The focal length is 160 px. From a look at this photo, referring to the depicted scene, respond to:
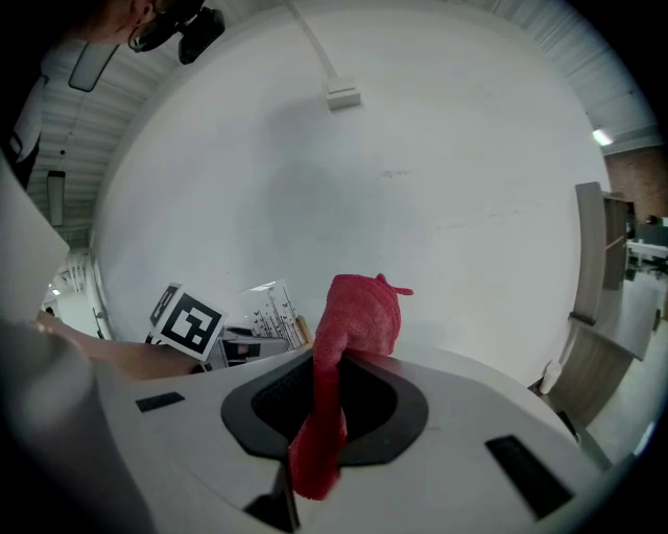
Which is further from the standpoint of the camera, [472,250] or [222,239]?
[222,239]

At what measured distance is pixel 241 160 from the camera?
36.0cm

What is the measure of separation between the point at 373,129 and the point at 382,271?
35.1 centimetres

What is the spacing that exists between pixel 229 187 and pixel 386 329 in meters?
0.523

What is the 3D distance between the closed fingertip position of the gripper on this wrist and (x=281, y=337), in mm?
196

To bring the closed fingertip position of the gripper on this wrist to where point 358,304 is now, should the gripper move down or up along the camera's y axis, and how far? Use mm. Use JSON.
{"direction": "up", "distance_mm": 29}

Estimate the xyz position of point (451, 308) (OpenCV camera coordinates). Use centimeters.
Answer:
(30.9, 10.2, 35.2)

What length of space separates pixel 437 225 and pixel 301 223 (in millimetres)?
328

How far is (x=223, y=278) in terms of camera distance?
439mm

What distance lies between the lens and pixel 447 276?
34.2 cm

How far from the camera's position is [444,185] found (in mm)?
303

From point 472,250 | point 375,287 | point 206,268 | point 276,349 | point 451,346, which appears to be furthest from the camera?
point 206,268

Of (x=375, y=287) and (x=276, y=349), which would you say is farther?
(x=276, y=349)

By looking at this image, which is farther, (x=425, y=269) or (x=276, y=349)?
(x=425, y=269)

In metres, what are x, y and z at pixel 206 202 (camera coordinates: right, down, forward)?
(-0.407, -0.213, 0.401)

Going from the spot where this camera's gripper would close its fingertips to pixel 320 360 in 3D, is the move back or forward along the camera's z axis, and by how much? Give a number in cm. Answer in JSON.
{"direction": "back", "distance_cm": 2.1}

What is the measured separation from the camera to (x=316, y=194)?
35.5cm

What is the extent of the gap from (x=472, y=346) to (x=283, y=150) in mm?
775

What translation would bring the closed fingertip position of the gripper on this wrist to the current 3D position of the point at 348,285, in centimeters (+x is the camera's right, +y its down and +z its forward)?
(1.8, -4.1, 1.0)

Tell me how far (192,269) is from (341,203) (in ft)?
1.828

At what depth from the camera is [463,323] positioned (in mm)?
353

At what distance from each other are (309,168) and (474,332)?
0.637m

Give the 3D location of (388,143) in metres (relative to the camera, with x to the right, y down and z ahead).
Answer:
(0.131, -0.300, 0.305)

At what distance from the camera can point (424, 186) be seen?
0.313 m

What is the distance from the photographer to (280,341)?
9.38 inches

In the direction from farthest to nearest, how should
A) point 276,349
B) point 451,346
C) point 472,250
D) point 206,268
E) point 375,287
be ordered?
point 206,268
point 451,346
point 472,250
point 276,349
point 375,287

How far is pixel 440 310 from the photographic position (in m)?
0.358
